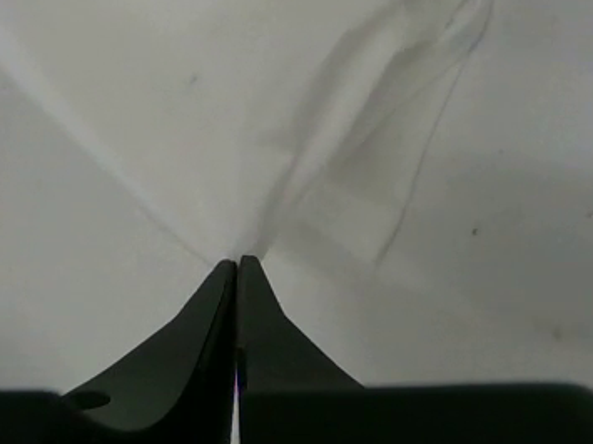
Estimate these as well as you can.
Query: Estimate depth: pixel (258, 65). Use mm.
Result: 216 millimeters
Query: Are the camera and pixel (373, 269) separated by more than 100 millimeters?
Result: yes
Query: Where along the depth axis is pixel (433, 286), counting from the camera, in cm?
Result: 19.8 centimeters
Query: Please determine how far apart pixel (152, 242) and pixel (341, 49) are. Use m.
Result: 0.114 meters
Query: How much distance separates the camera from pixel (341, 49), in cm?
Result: 19.9 centimeters
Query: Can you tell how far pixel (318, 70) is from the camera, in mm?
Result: 203 millimeters
